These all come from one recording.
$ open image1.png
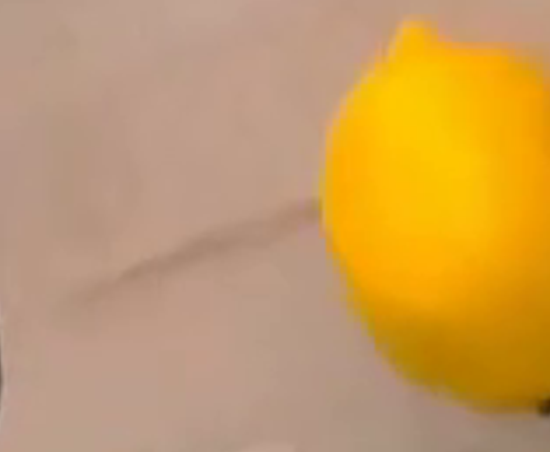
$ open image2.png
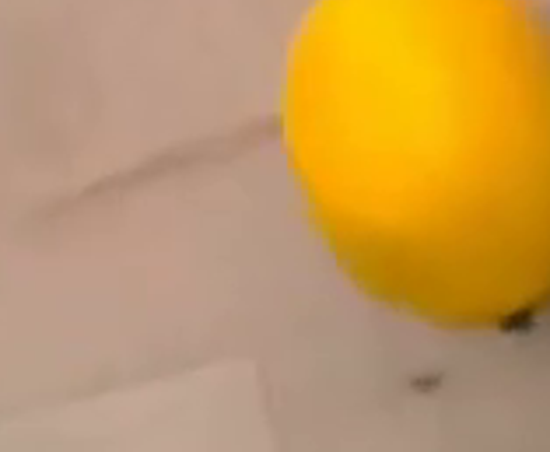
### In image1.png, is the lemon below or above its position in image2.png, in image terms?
Below

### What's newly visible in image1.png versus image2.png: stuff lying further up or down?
Up

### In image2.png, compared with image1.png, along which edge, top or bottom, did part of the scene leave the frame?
Top

